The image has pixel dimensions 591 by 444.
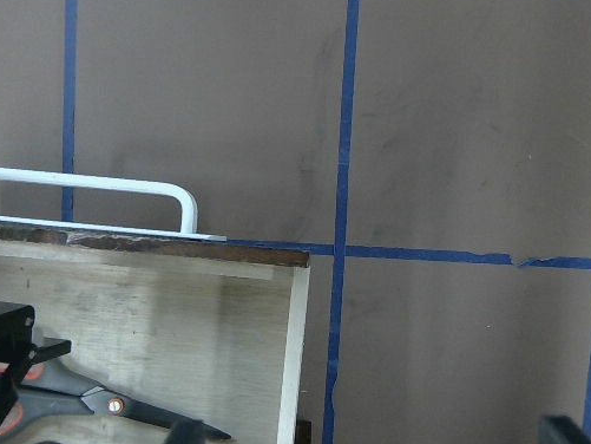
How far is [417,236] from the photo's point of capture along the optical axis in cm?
48.2

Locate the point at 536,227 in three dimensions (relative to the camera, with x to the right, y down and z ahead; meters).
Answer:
(0.214, 0.005, 0.474)

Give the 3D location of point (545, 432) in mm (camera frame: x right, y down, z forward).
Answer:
(65, 54, 137)

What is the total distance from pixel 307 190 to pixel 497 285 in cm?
19.1

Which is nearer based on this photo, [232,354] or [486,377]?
[232,354]

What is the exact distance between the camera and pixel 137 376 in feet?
1.271

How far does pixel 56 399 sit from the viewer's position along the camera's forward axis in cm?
38.1

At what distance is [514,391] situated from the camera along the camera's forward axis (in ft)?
1.601

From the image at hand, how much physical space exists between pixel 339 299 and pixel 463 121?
0.192m

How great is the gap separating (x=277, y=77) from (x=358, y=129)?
83mm

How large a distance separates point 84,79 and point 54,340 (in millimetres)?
255

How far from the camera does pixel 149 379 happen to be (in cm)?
38.7

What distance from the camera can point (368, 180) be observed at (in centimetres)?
48.0

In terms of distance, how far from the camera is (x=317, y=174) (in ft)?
1.585

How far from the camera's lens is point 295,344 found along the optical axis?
0.342 metres

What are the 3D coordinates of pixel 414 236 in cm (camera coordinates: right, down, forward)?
(10.6, 1.3, 48.2)

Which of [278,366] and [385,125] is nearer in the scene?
[278,366]

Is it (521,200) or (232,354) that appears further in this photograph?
(521,200)

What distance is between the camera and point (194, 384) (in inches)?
15.16

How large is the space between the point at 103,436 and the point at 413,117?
348mm

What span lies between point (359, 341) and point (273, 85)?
9.50 inches
